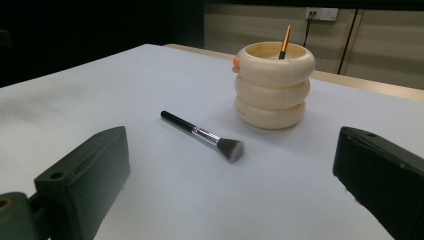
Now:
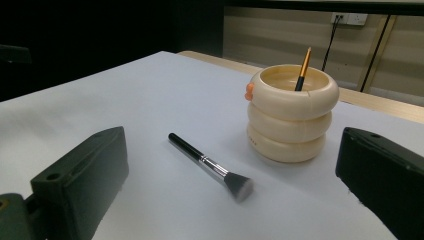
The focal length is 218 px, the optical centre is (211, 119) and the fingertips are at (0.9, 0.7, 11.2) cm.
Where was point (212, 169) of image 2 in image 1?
[205, 137]
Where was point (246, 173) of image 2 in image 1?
[237, 139]
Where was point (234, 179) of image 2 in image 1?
[226, 143]
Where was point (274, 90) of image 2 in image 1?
[259, 60]
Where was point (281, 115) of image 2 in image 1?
[266, 83]
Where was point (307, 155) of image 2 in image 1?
[290, 121]
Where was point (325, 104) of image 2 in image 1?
[304, 71]
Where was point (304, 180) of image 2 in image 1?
[289, 142]
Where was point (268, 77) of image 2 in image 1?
[252, 53]
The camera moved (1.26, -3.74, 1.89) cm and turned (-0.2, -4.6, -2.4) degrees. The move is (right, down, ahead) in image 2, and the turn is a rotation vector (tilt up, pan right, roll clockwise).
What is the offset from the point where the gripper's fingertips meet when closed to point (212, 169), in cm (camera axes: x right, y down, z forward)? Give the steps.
Match in image 1: (205, 137)
Lens distortion: small
With the camera's turn undone = (205, 137) rotated by (0.2, 4.6, 2.4) degrees = (222, 136)
Disparity in y = 136 − 169 = -33 px
Pixels from centre = 136 − 119 = 17 px
Depth = (focal length × move down − pixels from centre × move ahead) ÷ disparity = (218 × (-3.74) − 17 × 1.89) ÷ (-33) = (-815.32 − 32.13) ÷ (-33) = -847.45 ÷ (-33) = 25.7 cm
Right of the camera = (x − centre x) × depth ÷ focal length = (212 − 211) × 25.7 ÷ 218 = 0.1 cm
Down from the camera = (y − centre y) × depth ÷ focal length = (169 − 119) × 25.7 ÷ 218 = 5.9 cm
From the fingertips = (right, down, depth) − fingertips = (0.1, 5.9, 25.7) − (0.9, 0.7, 11.2) = (-0.8, 5.2, 14.5) cm
Would the fingertips close on that exact spot? no
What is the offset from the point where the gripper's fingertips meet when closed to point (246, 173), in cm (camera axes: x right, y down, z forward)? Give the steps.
Match in image 1: (237, 139)
Lens distortion: small
With the camera's turn undone = (237, 139) rotated by (0.2, 4.6, 2.4) degrees = (254, 140)
Disparity in y = 140 − 173 = -33 px
Pixels from centre = 140 − 119 = 21 px
Depth = (focal length × move down − pixels from centre × move ahead) ÷ disparity = (218 × (-3.74) − 21 × 1.89) ÷ (-33) = (-815.32 − 39.69) ÷ (-33) = -855.01 ÷ (-33) = 25.9 cm
Right of the camera = (x − centre x) × depth ÷ focal length = (246 − 211) × 25.9 ÷ 218 = 4.2 cm
Down from the camera = (y − centre y) × depth ÷ focal length = (173 − 119) × 25.9 ÷ 218 = 6.4 cm
From the fingertips = (right, down, depth) − fingertips = (4.2, 6.4, 25.9) − (0.9, 0.7, 11.2) = (3.3, 5.7, 14.7) cm
Would the fingertips close on that exact spot? no
